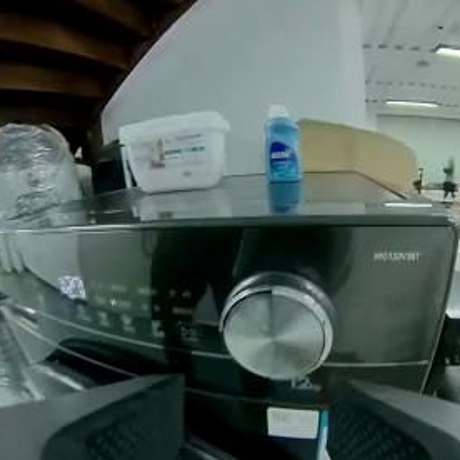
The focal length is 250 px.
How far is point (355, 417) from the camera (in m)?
0.072
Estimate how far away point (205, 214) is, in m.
0.152
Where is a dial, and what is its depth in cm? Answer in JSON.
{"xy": [277, 325], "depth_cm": 12.9}
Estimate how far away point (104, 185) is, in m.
1.155
